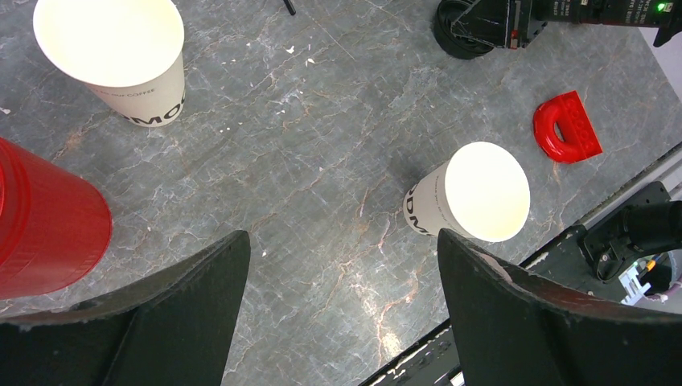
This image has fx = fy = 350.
Q: Do you think the point at <193, 348> or the point at <598, 33> is closer to the camera?
A: Should be the point at <193, 348>.
Q: Quick one: depth of the point at <378, 139>? Round it.
A: 0.40 m, roughly.
Q: how far away is the point at <550, 304> from the camera in this shot
Round it.
A: Looks like 0.07 m.
Q: The point at <137, 114> further away than the point at <236, 248>?
A: Yes
Q: distance from the point at <137, 114> to the point at <598, 33>? Round it.
A: Around 0.68 m.
